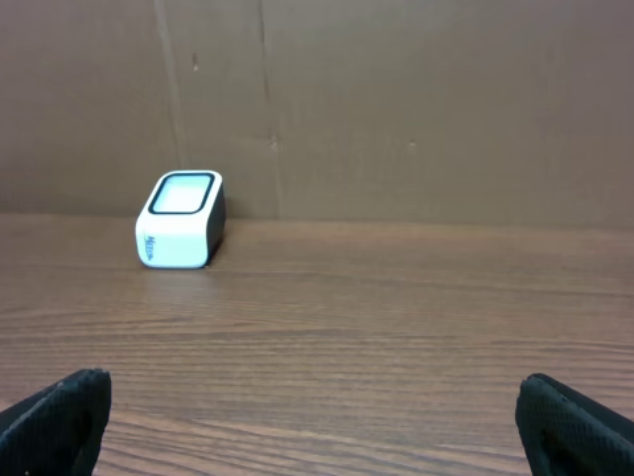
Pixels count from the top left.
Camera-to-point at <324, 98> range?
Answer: approximately 57.3 centimetres
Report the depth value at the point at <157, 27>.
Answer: approximately 56.9 centimetres
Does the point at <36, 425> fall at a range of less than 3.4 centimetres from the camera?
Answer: no
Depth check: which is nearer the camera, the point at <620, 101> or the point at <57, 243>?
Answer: the point at <620, 101>
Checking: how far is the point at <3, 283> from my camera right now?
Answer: approximately 51.1 centimetres
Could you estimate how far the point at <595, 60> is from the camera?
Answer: approximately 50.2 centimetres
